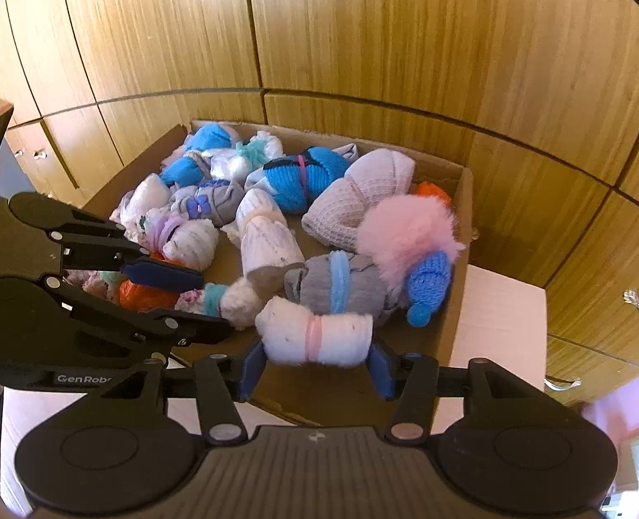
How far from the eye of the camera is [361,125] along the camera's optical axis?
0.233 m

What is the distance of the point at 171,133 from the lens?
0.917 ft

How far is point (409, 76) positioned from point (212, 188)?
0.551 ft

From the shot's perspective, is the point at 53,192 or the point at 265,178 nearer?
the point at 265,178

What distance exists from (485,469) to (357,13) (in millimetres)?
249

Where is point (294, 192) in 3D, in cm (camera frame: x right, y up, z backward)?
(-1.7, 4.7, -21.2)

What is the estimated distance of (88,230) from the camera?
14.7cm

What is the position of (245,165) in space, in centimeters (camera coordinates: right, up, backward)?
(-5.8, 7.5, -23.3)

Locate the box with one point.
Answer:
(462, 237)

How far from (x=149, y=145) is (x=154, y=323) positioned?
332 millimetres

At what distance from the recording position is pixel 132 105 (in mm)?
301

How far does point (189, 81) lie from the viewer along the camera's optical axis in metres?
0.257

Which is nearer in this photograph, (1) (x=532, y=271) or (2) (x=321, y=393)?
(2) (x=321, y=393)

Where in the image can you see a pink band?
(317, 334)

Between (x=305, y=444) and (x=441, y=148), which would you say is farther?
(x=441, y=148)

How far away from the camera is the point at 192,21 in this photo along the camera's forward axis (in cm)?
19.9

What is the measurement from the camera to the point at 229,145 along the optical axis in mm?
259

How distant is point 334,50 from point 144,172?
211 millimetres

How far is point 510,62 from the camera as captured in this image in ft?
0.474
